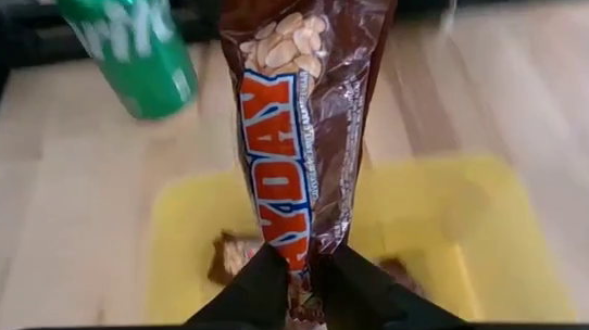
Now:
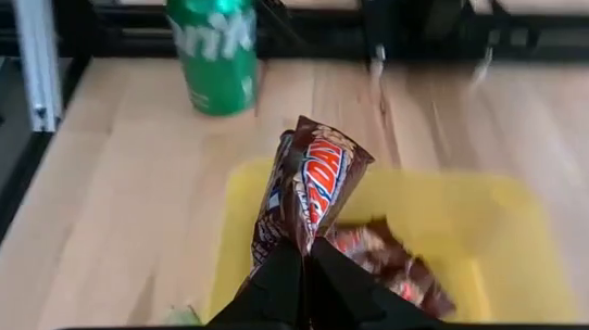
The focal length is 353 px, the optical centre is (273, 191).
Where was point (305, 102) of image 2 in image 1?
hidden
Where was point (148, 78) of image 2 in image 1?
[76, 85]
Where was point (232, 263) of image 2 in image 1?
[175, 301]
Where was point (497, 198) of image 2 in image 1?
[473, 175]
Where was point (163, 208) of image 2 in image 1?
[107, 236]
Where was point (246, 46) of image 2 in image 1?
[162, 37]
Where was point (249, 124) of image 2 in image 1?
[193, 121]
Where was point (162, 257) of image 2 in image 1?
[111, 293]
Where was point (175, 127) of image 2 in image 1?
[111, 138]
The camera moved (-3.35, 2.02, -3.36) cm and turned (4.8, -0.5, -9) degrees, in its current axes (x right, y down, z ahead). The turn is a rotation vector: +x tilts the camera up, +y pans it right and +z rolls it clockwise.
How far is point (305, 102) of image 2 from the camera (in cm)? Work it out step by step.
Match in image 1: hidden, so can't triangulate
Depth ≈ 34.3 cm
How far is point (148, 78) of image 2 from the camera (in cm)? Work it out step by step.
Match in image 1: (76, 85)
Lens distortion: small
With the camera's turn undone = (76, 85) rotated by (-4.8, 0.5, 9) degrees = (101, 89)
Parallax in x = 101 − 148 = -47 px
Pixels from centre = 101 − 273 = -172 px
Depth = (focal length × move right − pixels from centre × move ahead) / parallax = (353 × (-3.35) − (-172) × (-3.36)) / (-47) = (-1182.55 − 577.92) / (-47) = -1760.47 / (-47) = 37.5 cm
